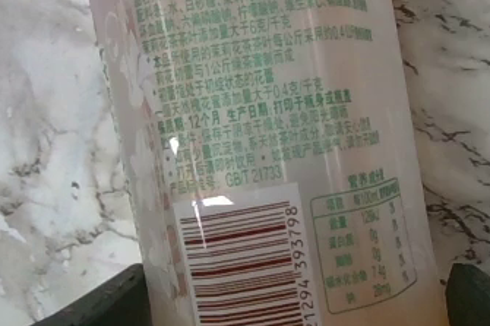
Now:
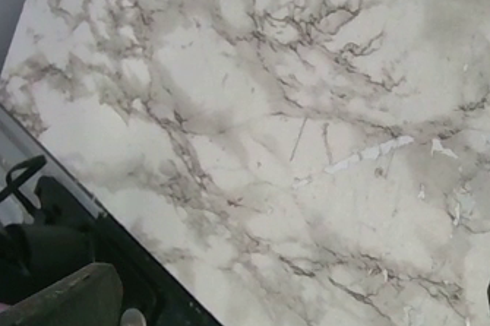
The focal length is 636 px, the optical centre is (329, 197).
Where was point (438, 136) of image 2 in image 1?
[0, 211]
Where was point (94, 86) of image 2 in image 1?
out of view
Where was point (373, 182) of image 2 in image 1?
out of view
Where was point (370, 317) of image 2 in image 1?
out of view
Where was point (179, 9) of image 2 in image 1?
out of view
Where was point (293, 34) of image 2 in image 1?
out of view
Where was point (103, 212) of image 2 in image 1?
out of view
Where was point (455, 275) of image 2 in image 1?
out of view
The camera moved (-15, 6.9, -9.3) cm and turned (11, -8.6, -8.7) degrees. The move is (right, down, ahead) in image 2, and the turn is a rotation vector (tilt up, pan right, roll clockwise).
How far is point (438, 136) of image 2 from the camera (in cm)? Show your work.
In image 1: (0, 211)
Lens distortion: small
Corrected for the turn = (0, 211) rotated by (-11, 8.6, 8.7) degrees = (102, 289)
Disparity in x = 102 - 438 = -336 px
Pixels from centre = 102 - 329 = -227 px
Depth = (focal length * move right - pixels from centre * move ahead) / disparity = (636 * (-15) - (-227) * (-9.3)) / (-336) = (-9540 - 2111.1) / (-336) = -11651.1 / (-336) = 34.7 cm
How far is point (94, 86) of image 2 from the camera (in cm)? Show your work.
In image 1: out of view, so can't triangulate
Estimated depth: about 54.4 cm
